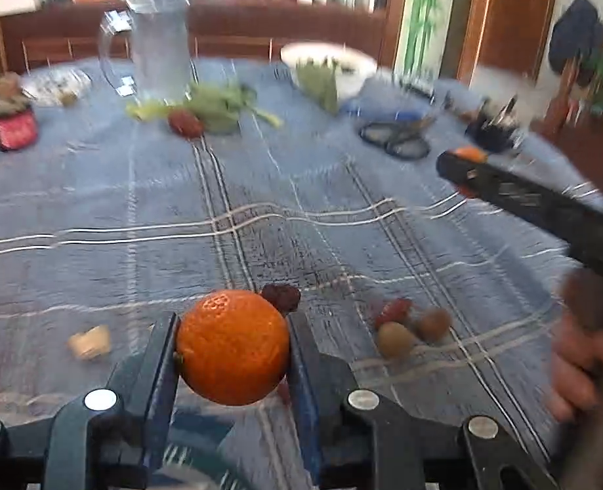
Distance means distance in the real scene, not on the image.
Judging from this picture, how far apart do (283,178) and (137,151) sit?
0.532 feet

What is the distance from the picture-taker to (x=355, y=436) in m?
0.074

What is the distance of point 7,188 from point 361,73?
49.9 centimetres

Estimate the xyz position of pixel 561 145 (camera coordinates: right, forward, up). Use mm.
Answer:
(1982, 2510, 679)

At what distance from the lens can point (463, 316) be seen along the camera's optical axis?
0.293 meters

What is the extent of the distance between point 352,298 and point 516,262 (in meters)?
0.182

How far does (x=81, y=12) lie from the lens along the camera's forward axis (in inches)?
33.60

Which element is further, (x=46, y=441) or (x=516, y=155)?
(x=516, y=155)

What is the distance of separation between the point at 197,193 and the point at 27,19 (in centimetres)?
105.0

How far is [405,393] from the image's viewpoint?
23.7 centimetres

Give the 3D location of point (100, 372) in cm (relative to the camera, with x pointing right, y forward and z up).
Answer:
(-11.8, 21.4, -7.9)

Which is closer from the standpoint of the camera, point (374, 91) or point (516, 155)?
point (516, 155)

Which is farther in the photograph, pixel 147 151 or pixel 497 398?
pixel 147 151

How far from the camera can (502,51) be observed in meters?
3.757

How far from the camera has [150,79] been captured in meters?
0.467

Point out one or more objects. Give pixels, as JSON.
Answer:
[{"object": "dark reddish fruit", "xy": [281, 296]}]

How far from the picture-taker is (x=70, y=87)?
0.509 m

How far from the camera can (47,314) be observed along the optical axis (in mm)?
235
